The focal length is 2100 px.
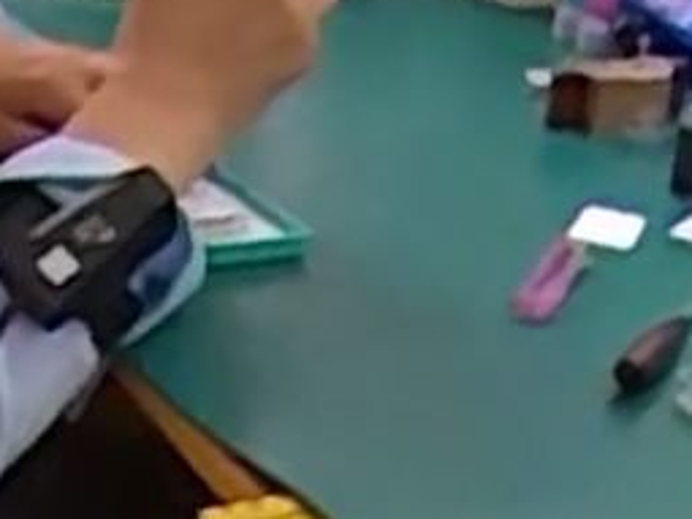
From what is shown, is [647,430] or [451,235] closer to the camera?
[647,430]

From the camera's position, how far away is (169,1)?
92.9cm

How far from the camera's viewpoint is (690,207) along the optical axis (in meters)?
1.077

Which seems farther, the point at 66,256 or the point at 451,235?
the point at 451,235

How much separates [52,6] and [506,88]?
347 millimetres

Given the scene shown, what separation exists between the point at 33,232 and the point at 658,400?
26.2 cm

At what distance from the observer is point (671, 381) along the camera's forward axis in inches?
33.63

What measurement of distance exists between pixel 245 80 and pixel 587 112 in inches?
12.04

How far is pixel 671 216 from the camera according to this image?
1081 mm

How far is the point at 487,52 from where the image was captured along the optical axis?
153.3 cm

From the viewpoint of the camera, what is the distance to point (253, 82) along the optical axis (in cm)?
97.5

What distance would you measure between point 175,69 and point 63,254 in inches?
6.15

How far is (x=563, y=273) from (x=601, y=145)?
24.9 centimetres

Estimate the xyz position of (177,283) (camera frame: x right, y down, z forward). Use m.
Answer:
(-0.070, 0.010, 0.877)

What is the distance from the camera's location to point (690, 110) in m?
1.161

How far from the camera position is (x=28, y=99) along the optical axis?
109.9 cm

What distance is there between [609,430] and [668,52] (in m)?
0.417

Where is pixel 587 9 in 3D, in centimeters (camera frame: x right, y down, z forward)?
(16.0, -16.5, 140.0)

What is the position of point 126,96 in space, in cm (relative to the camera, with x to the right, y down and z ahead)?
(-10.0, -7.4, 95.5)

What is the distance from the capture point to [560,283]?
967 mm
